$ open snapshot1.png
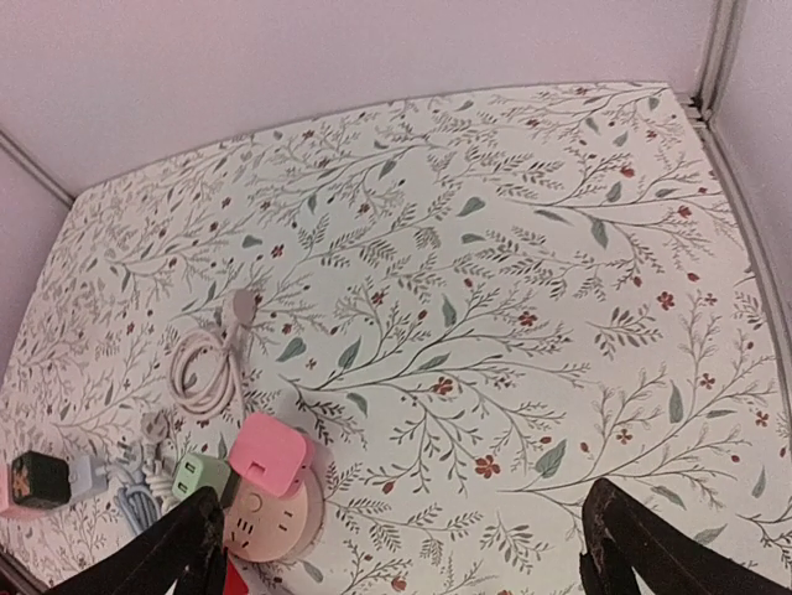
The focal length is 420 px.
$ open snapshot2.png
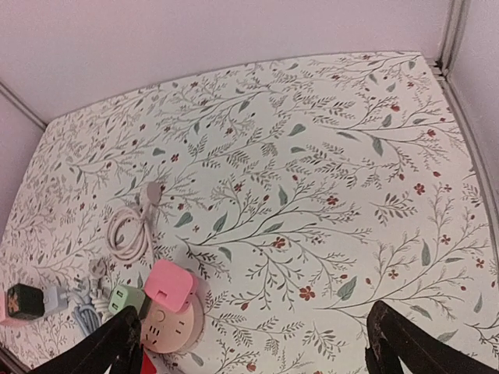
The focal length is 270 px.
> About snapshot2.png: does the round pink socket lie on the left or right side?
left
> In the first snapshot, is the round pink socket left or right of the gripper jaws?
left
